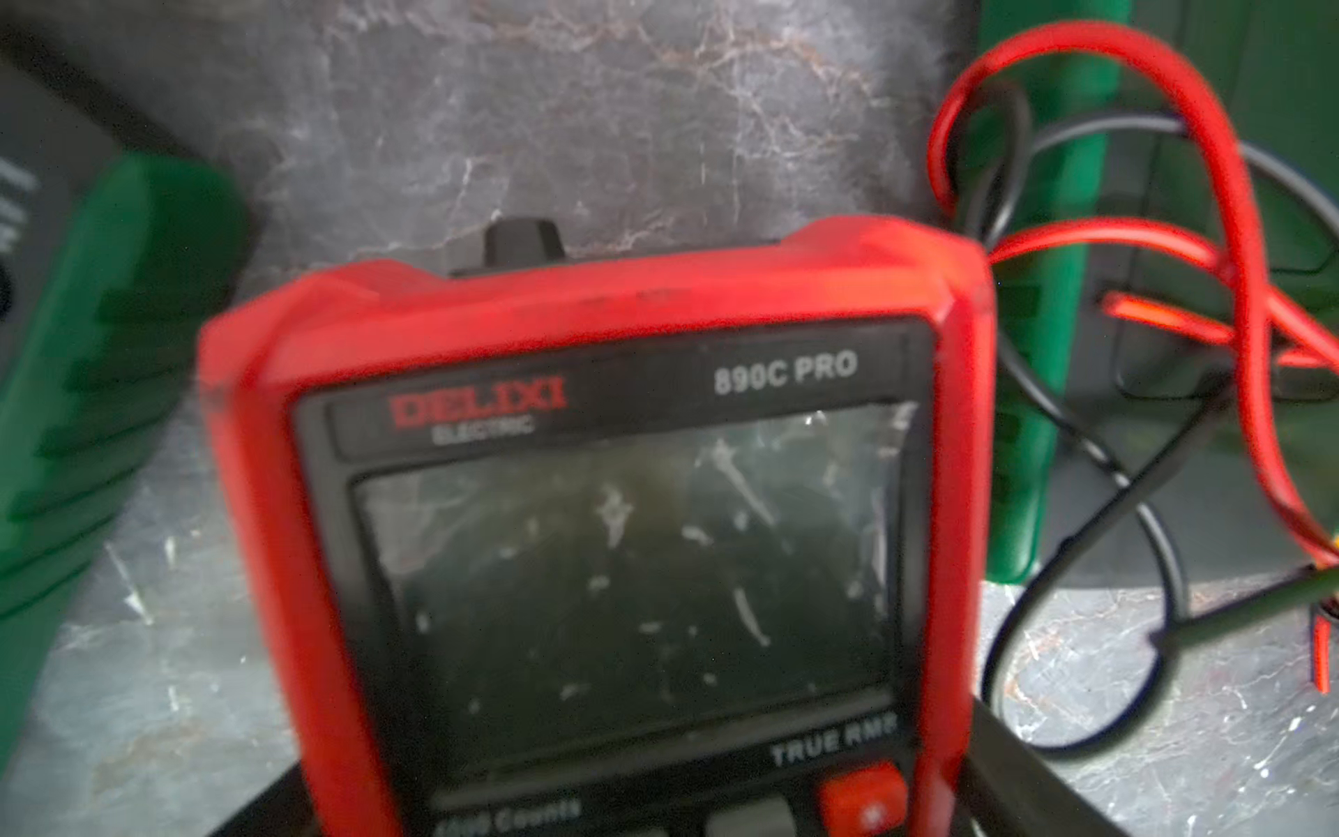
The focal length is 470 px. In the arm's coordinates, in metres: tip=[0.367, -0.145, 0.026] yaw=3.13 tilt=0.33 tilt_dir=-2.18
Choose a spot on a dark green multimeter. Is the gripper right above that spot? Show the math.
Dark green multimeter: at (123, 222)
Where the gripper would land: (657, 617)
Gap right in the image: about -0.070 m
Gap up in the image: about 0.077 m
Image right, in the arm's axes = (cos(yaw), sin(yaw)) = (cos(3.13), sin(3.13)) = (-1.000, 0.012)
Image up, in the arm's axes = (-sin(yaw), cos(yaw)) = (-0.012, -1.000)
Move = gap right * image right + gap up * image up = -0.070 * (-1.000, 0.012) + 0.077 * (-0.012, -1.000) = (0.069, -0.078) m
Goal = tip + move = (0.367, -0.145) + (0.069, -0.078) = (0.436, -0.223) m
Distance to move = sqrt(0.069^2 + (-0.078)^2) = 0.104 m
Lined up (within 0.02 m)? 0.104 >= 0.02, so no
